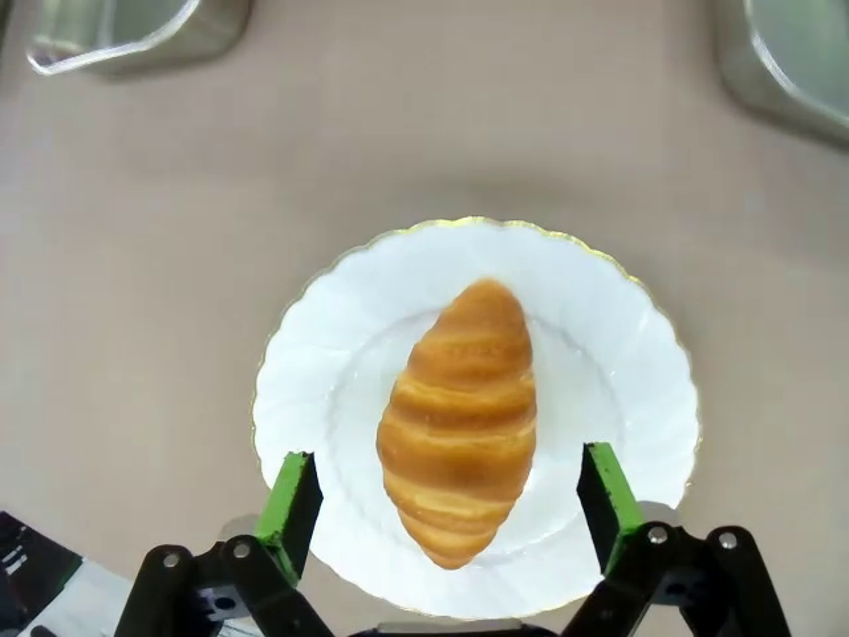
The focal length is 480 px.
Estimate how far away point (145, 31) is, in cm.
20.5
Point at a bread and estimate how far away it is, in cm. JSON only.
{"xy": [460, 412], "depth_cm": 18.6}
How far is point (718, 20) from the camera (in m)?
0.16
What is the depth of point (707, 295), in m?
0.20
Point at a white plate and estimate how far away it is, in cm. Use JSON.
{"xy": [602, 339], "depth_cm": 20.0}
